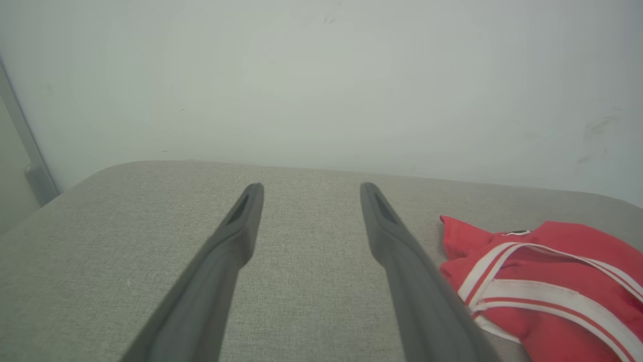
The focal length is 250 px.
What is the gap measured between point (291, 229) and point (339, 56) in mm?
382

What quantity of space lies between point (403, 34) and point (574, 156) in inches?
23.18

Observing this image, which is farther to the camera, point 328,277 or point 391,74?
point 391,74

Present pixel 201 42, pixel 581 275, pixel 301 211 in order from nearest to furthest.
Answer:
pixel 581 275
pixel 301 211
pixel 201 42

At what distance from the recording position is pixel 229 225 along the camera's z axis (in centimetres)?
8.1

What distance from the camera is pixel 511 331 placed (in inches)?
7.85

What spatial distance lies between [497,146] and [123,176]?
804 millimetres

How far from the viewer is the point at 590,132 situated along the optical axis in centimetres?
59.2

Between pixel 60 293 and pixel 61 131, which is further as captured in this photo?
pixel 61 131

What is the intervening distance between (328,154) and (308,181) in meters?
0.220

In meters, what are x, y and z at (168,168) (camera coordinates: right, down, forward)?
(-0.259, -0.008, 0.417)

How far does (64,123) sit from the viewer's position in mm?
563

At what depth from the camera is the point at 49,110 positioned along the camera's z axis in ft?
1.792

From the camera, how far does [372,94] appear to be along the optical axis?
1.780 feet

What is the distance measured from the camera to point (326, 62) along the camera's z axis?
1.671ft

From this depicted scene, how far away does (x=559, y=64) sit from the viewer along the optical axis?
51.5cm

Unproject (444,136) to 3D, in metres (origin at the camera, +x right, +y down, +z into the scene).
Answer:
(0.308, -0.090, 0.593)
